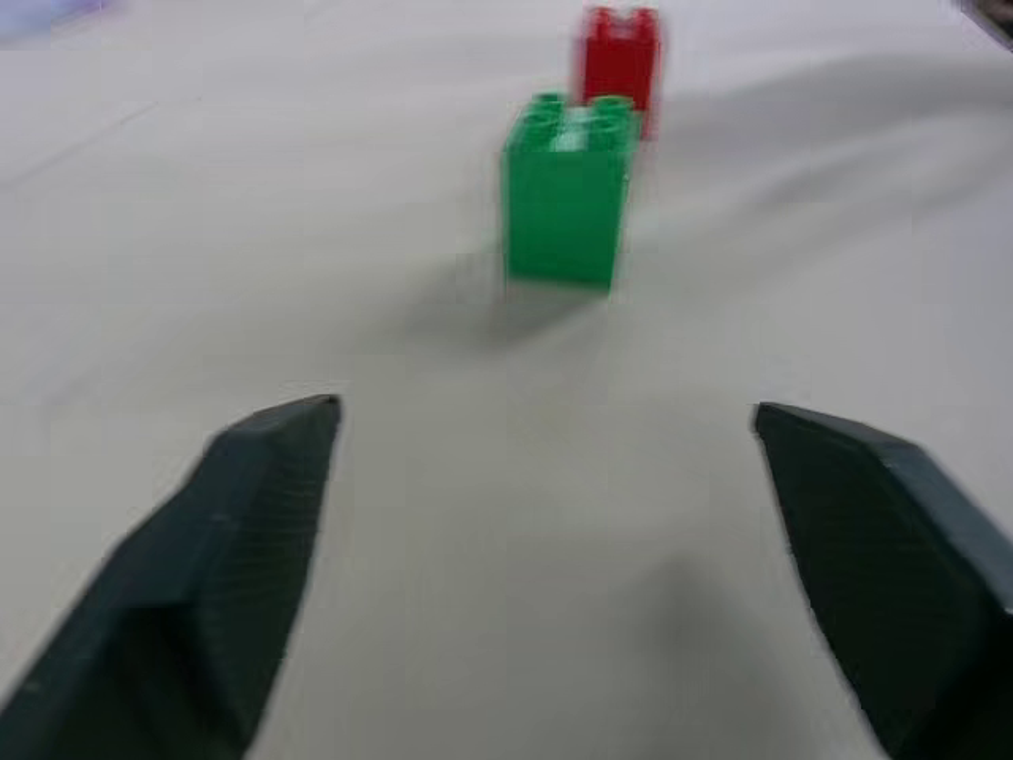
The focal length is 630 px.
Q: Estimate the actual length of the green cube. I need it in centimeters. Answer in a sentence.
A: In the real world, the longest dimension of the green cube is about 4.8 centimetres.
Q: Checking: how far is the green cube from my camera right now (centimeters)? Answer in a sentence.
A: From where the picture was taken, the green cube is about 15.4 centimetres away.
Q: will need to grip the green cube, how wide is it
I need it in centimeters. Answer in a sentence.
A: Measured across, the green cube comes to 3.1 centimetres.
